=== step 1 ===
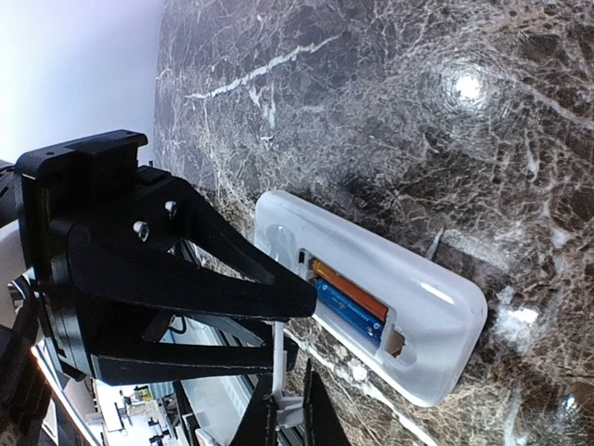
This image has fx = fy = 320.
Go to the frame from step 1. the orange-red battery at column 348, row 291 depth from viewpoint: 0.12 m
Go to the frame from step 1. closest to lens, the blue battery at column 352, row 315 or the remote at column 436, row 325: the remote
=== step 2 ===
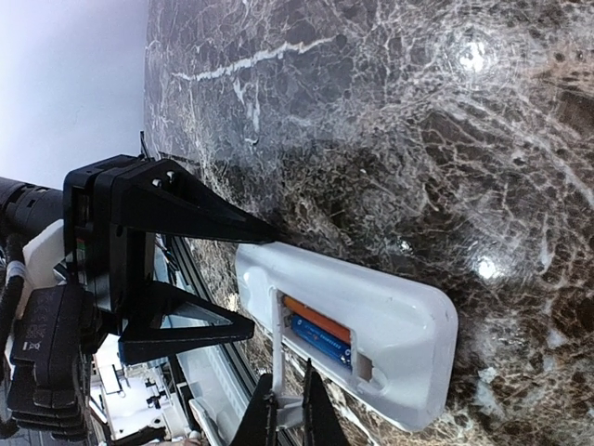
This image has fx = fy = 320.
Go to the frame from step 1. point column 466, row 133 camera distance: 0.09 m
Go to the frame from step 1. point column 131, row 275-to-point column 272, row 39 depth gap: 0.09 m
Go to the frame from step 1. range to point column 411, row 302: 0.09 m
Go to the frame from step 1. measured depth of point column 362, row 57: 0.12 m
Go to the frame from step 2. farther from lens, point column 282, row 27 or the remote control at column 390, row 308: point column 282, row 27
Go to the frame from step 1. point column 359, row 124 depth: 0.13 m
